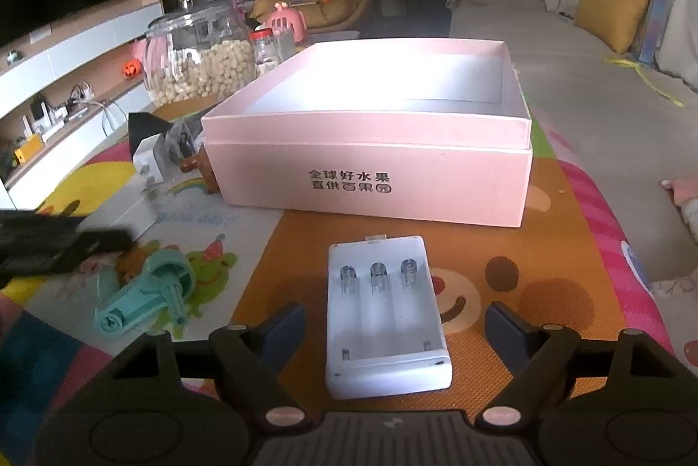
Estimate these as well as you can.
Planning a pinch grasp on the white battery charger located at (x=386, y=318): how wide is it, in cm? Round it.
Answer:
4
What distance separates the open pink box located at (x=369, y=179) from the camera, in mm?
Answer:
206
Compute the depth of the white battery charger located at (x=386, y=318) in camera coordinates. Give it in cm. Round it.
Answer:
13
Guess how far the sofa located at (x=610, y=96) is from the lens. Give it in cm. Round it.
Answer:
59
